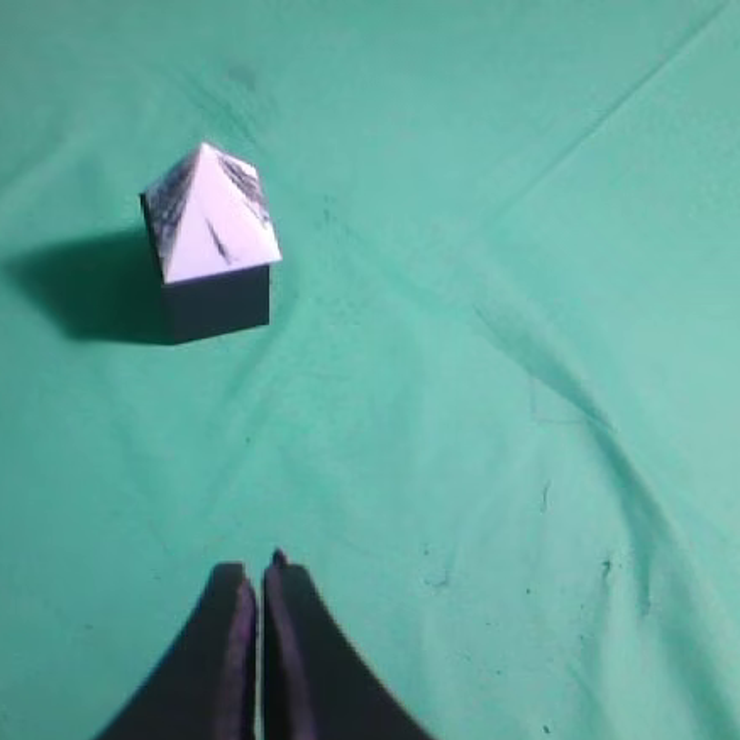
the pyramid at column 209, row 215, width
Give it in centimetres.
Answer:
5.9
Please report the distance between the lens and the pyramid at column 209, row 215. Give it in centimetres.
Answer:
40.4
